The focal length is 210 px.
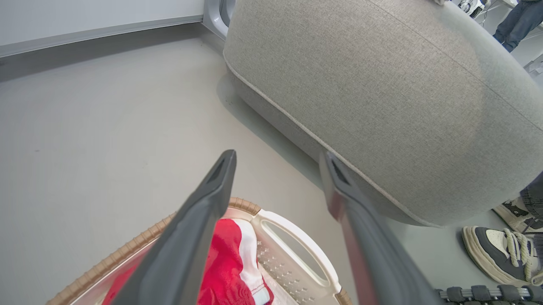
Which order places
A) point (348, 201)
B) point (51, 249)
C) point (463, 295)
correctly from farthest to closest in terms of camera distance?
point (463, 295) → point (51, 249) → point (348, 201)

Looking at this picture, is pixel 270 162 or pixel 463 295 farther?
pixel 270 162

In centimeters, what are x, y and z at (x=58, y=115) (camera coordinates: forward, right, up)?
(34.7, -37.8, 5.3)

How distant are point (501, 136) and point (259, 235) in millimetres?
324

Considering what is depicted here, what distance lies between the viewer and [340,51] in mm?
288

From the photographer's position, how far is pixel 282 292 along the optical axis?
249 millimetres

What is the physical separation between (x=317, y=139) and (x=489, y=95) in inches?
9.32

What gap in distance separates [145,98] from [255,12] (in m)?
0.290

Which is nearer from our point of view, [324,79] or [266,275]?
[266,275]

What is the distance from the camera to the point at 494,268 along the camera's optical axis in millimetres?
463

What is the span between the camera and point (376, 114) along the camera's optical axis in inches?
11.84

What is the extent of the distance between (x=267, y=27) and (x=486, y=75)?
1.000 ft

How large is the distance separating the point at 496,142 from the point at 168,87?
590mm

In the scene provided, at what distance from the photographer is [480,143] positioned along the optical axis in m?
0.256

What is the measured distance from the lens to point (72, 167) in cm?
31.0

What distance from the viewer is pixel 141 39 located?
54.2 centimetres

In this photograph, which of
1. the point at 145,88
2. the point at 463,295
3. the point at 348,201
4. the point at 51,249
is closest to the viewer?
the point at 348,201

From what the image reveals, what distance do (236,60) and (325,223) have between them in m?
0.368

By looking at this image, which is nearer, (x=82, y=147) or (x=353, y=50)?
(x=353, y=50)

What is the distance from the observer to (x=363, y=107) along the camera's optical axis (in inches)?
12.01

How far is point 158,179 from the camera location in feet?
1.143

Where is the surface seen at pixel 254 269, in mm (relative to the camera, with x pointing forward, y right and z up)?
(213, -18, -129)

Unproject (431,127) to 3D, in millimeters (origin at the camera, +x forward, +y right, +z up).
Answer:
(272, 214, 24)
